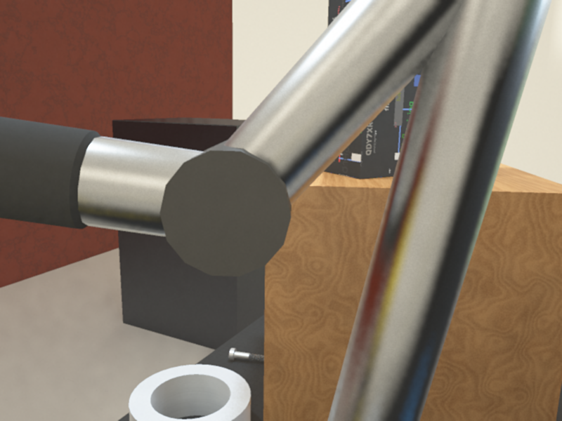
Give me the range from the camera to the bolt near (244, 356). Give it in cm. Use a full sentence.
The bolt near (244, 356) sits 63.6 cm from the camera.
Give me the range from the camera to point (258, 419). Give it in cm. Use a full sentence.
Point (258, 419) sits 52.6 cm from the camera.
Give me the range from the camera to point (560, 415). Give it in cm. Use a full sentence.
Point (560, 415) sits 54.2 cm from the camera.
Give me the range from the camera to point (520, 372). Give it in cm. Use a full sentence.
Point (520, 372) sits 44.7 cm from the camera.
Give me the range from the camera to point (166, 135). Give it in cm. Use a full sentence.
Point (166, 135) sits 244.0 cm from the camera.
